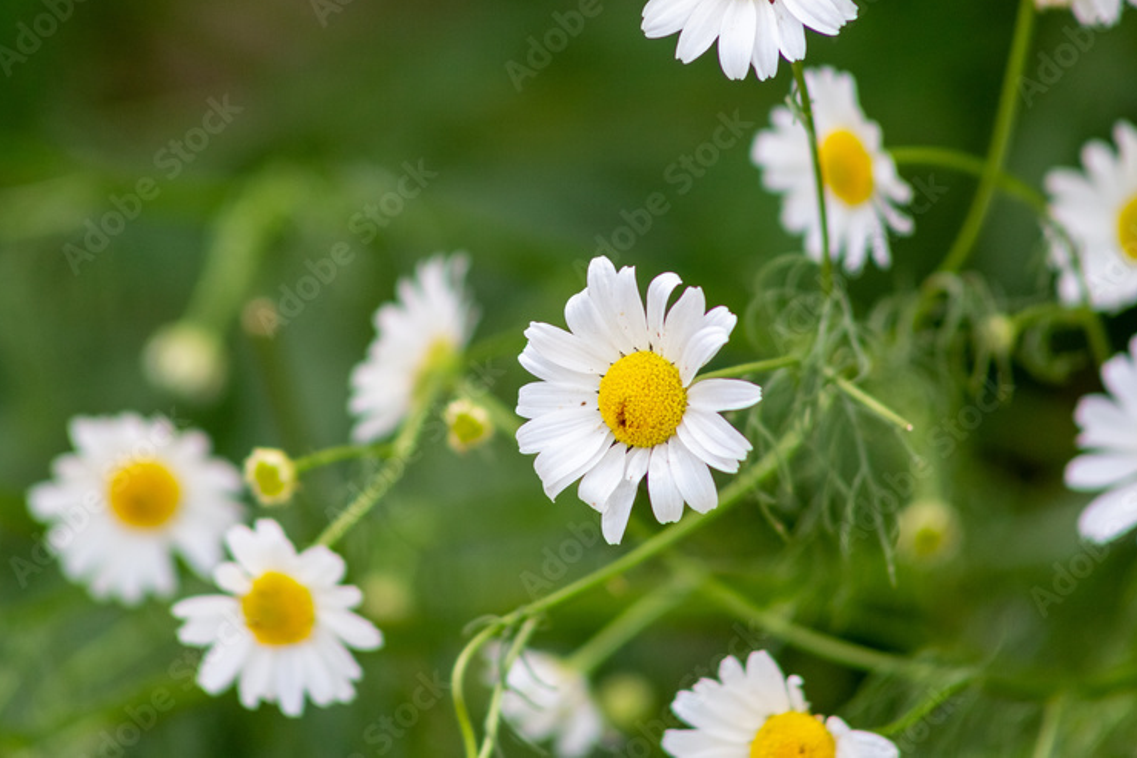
<question>Planning a pinch grasp: is the white daisy flower at (x=632, y=398) narrower than the 1 cm finger gap?</question>
<answer>No</answer>
<question>need distance the yellow pollen disc at (x=643, y=398) to the white daisy flower at (x=632, y=398)
Tell me briefly.</question>
<answer>Just about 0.1 cm.</answer>
<question>Is the yellow pollen disc at (x=643, y=398) or is the green stem at (x=996, y=137) the farther one from the camera? Tell me briefly.</question>
<answer>The green stem.</answer>
